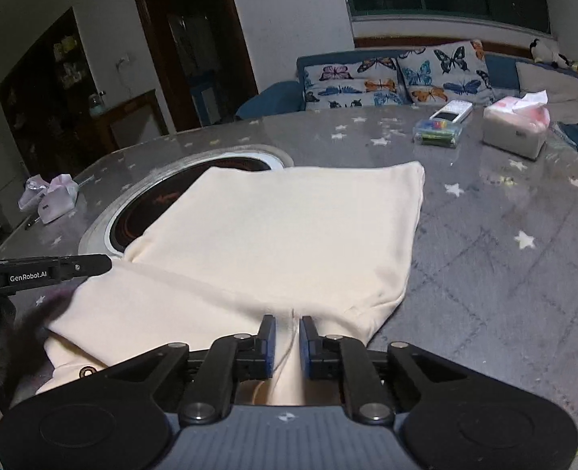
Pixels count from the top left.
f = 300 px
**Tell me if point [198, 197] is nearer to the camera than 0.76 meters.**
yes

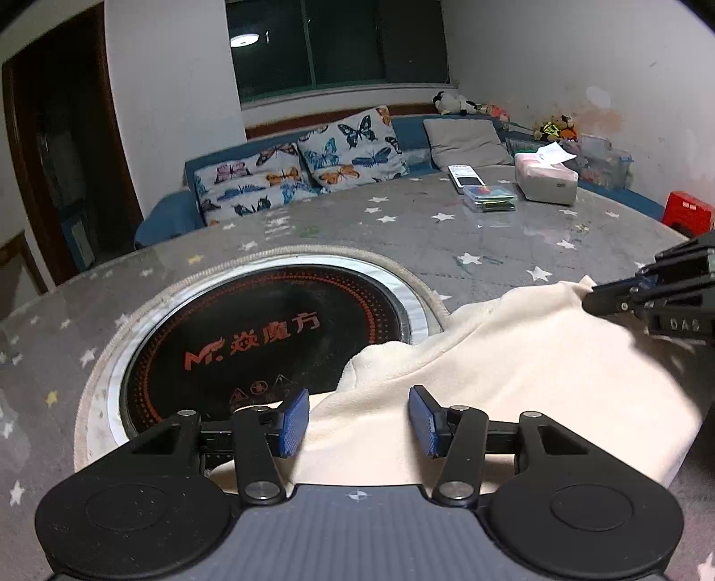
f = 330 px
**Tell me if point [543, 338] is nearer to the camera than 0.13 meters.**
no

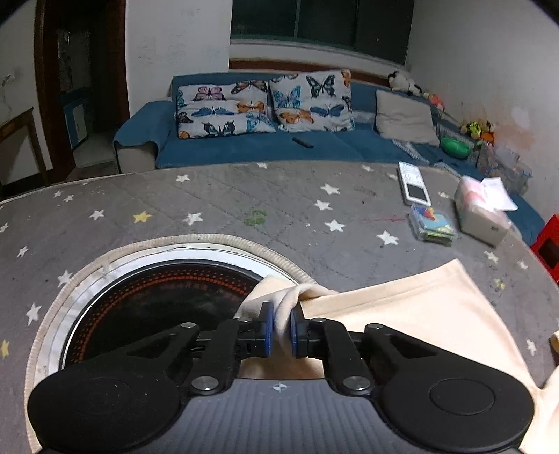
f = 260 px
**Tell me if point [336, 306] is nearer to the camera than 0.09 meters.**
no

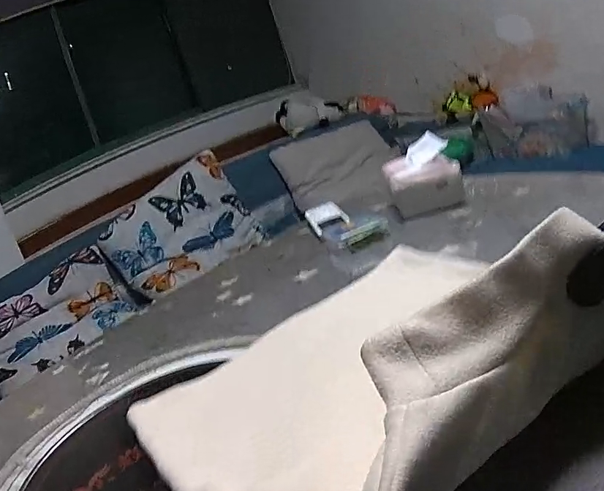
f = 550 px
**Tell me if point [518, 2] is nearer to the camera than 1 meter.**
no

